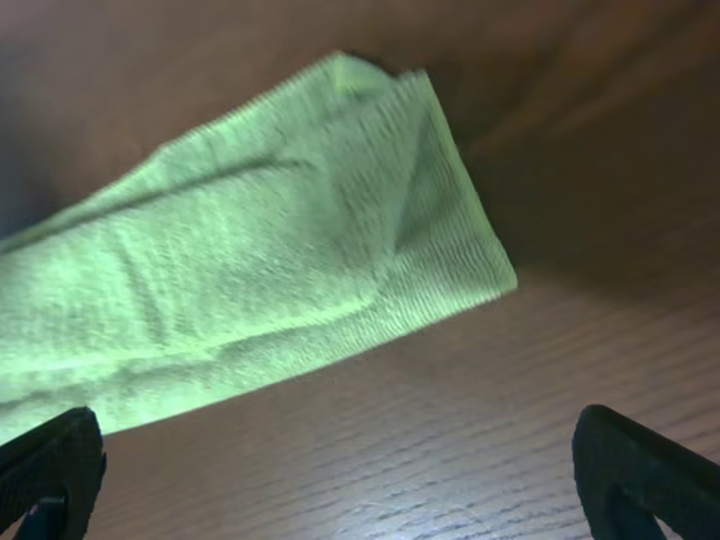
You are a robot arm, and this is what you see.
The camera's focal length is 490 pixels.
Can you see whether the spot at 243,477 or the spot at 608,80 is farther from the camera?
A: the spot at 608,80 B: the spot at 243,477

B

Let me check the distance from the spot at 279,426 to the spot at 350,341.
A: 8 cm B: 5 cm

B

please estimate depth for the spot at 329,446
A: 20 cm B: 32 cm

A

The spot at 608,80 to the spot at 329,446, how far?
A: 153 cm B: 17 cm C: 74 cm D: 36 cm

B

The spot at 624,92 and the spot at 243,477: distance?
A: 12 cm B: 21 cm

B

